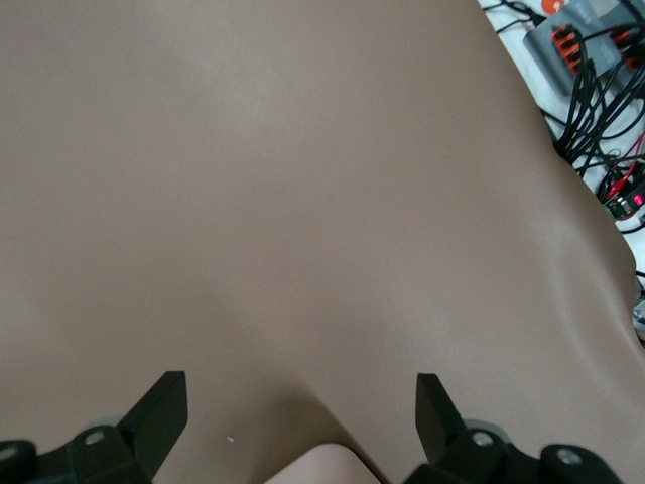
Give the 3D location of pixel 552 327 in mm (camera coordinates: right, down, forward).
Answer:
(318, 113, 543)

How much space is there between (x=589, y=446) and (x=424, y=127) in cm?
52.5

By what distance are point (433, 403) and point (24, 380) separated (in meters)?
0.59

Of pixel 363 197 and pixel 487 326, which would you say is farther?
pixel 487 326

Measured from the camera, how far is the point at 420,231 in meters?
0.51

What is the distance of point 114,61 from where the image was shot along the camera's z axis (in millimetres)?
459

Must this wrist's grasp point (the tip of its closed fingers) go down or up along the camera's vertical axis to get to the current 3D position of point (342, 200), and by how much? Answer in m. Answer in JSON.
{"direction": "up", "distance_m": 0.121}

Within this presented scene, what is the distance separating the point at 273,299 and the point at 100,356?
23.9cm

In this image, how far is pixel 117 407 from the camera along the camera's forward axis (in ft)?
1.71

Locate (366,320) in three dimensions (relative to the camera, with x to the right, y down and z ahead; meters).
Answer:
(0.054, 0.099, 0.524)

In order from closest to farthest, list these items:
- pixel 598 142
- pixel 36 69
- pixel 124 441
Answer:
pixel 124 441
pixel 36 69
pixel 598 142

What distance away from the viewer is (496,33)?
481mm

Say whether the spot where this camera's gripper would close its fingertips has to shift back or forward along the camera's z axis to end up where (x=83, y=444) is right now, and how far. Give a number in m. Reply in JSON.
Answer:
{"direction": "back", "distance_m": 0.063}

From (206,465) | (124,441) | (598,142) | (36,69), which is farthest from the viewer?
(206,465)

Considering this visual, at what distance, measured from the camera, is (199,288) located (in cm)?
50.4

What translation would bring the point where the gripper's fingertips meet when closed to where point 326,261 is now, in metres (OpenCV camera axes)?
(0.011, -0.042, 0.345)

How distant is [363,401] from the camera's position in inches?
21.30

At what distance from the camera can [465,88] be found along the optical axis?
1.602 ft

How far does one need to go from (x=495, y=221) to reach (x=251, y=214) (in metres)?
0.32

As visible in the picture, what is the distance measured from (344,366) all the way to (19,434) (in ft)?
1.45

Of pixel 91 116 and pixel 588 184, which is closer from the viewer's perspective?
pixel 91 116

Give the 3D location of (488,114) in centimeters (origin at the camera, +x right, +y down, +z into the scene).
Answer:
(20.7, -16.8, 49.5)

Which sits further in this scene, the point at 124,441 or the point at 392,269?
the point at 392,269

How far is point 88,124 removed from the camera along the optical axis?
0.47 meters

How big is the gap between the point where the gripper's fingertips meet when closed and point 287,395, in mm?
397

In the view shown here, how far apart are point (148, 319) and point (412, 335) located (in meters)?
0.35

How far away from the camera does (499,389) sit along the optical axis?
55.2 centimetres
